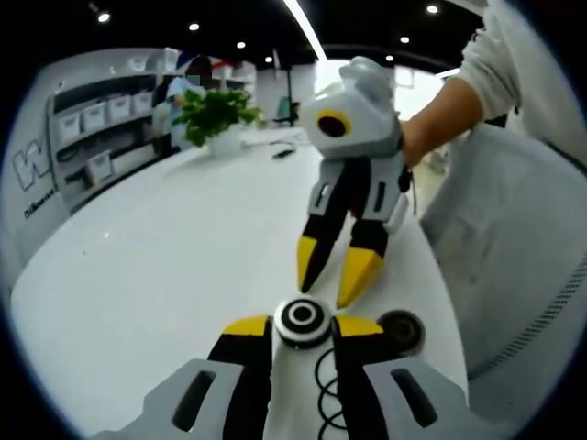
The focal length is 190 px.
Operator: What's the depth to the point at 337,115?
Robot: 12.5 centimeters
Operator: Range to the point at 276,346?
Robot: 12.4 centimeters
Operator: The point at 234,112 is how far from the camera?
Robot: 61.1 centimeters
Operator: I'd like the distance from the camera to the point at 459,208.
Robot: 20.3 centimeters
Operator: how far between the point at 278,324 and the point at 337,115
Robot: 15.5 centimeters
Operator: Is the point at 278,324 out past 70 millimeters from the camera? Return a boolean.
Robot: true
